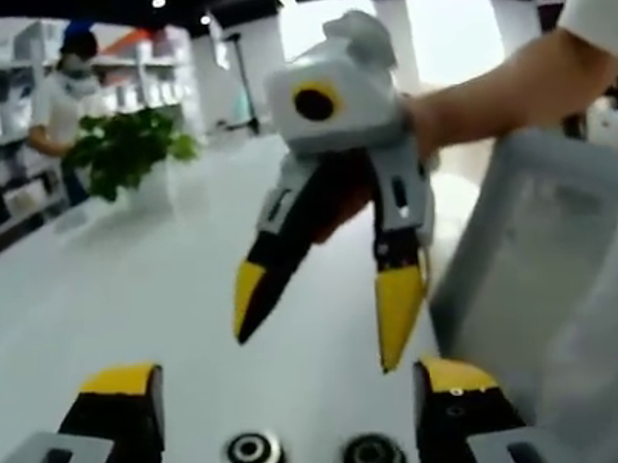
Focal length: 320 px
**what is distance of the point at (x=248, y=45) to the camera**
roughly 182.4 in

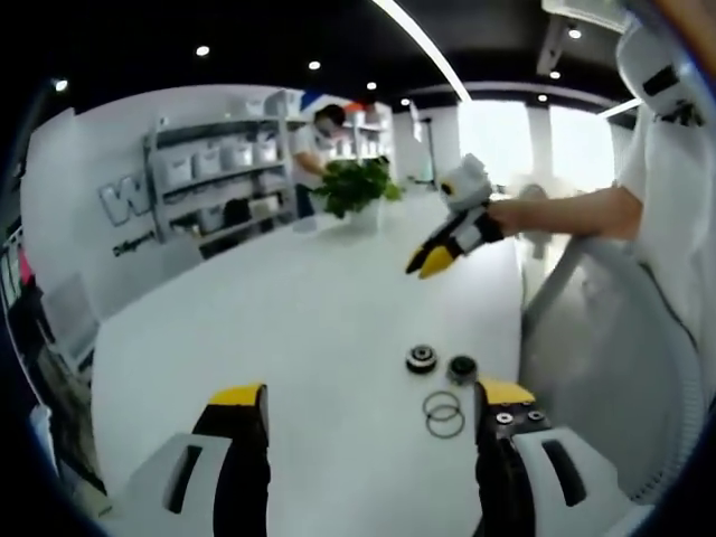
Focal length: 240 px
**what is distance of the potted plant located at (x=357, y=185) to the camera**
roughly 34.2 in

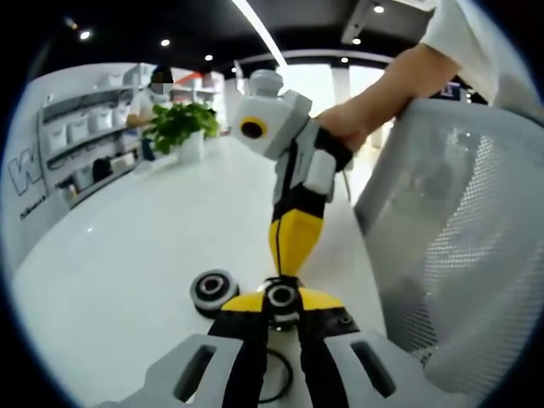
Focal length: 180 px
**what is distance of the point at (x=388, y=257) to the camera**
roughly 7.1 in

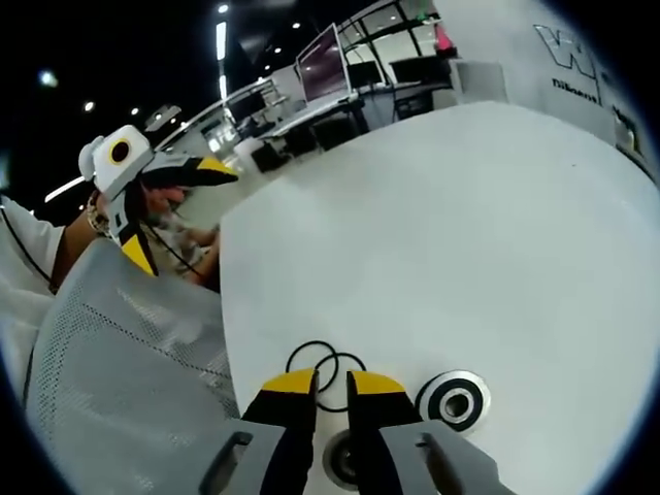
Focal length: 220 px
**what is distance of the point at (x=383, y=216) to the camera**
roughly 9.5 in

